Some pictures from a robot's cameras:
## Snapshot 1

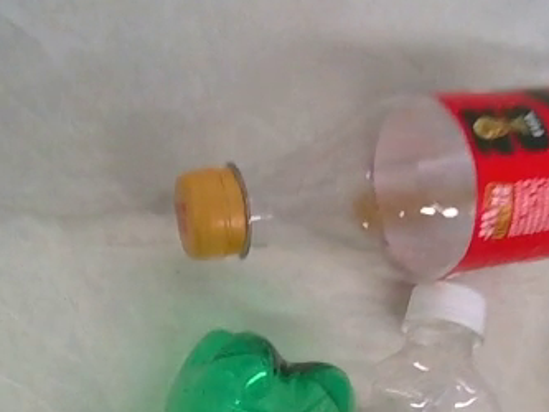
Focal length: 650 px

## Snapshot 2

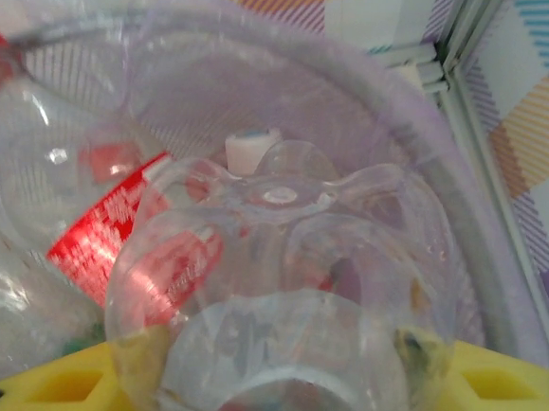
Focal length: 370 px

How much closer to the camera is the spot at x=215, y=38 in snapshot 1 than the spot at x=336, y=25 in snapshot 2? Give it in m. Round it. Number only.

0.15

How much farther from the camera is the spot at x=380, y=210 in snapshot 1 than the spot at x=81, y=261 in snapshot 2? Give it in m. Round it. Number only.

0.11

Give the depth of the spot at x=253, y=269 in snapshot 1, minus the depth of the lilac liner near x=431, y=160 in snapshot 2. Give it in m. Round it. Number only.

0.13

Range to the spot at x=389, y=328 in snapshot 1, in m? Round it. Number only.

0.27

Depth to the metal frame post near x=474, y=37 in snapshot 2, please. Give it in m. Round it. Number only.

0.43

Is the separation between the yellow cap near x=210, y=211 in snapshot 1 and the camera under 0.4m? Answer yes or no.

yes

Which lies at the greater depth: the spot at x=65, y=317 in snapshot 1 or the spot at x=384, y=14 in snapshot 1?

spot at x=384, y=14 in snapshot 1

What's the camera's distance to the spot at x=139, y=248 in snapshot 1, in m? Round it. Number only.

0.24

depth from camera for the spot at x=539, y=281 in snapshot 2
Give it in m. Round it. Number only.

0.40

